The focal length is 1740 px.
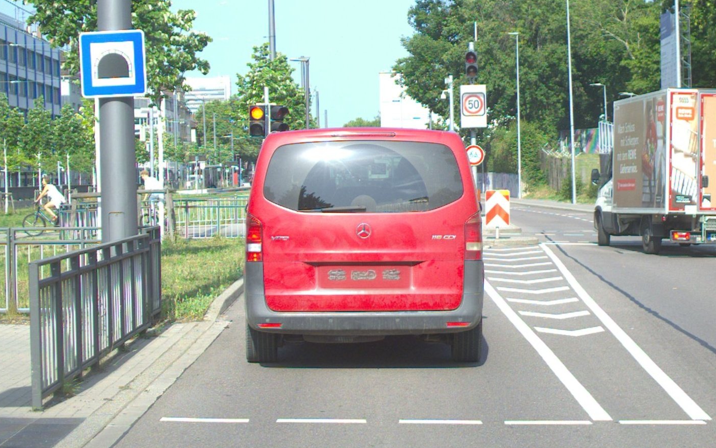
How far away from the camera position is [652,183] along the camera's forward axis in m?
32.8

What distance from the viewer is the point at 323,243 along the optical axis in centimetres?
1274

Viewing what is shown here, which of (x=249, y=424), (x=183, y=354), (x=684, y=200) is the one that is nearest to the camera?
(x=249, y=424)

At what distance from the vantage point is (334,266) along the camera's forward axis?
500 inches

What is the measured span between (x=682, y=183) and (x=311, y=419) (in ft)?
68.1

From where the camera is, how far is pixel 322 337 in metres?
12.7

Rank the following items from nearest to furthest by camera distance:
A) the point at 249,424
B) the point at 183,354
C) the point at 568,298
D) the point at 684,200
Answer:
the point at 249,424 → the point at 183,354 → the point at 568,298 → the point at 684,200

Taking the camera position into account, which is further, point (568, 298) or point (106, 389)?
point (568, 298)

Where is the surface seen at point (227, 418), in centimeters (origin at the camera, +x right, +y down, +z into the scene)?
(-82, 121, 1092)

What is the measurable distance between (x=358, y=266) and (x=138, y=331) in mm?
2999

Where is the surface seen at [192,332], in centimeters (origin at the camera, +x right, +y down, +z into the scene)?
(-157, 102, 1657)

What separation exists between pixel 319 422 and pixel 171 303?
23.1 ft

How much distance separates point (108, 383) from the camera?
12530mm

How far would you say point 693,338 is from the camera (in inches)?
625

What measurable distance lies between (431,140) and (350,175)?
2.19 feet

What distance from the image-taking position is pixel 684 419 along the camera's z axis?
1076 cm

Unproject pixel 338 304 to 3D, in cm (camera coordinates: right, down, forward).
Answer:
(-14, 58, 1272)

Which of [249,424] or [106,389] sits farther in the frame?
[106,389]

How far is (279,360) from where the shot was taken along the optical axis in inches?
527

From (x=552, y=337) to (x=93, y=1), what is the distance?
12.3 metres

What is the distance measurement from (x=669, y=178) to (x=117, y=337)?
64.4 ft

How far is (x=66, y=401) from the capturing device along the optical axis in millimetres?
11520

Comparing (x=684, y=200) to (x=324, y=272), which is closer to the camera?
(x=324, y=272)
